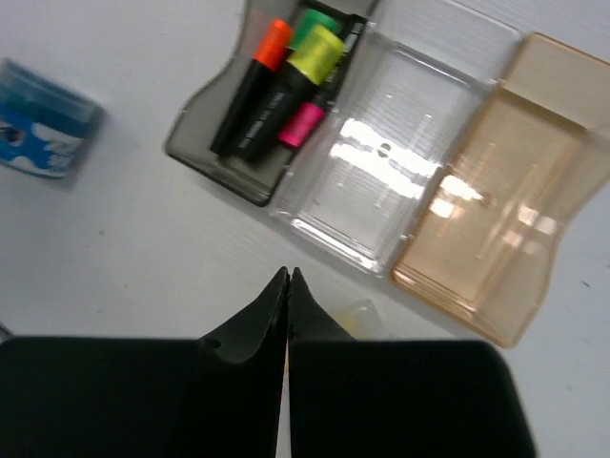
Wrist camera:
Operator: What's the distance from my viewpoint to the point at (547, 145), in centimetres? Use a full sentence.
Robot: The distance between the lens and the point at (547, 145) is 25.9 centimetres.
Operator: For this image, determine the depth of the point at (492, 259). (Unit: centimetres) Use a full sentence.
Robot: The point at (492, 259) lies at roughly 26.7 centimetres from the camera.
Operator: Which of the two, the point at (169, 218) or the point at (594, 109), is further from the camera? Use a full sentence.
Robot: Between the point at (169, 218) and the point at (594, 109), the greater distance from the camera belongs to the point at (169, 218).
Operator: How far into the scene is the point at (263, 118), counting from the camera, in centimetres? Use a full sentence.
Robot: The camera depth at the point at (263, 118) is 26.5 centimetres.
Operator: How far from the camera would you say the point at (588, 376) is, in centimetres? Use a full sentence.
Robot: The point at (588, 376) has a depth from the camera of 25.7 centimetres.
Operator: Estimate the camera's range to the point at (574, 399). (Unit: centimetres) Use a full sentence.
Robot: Looking through the camera, the point at (574, 399) is about 25.9 centimetres away.
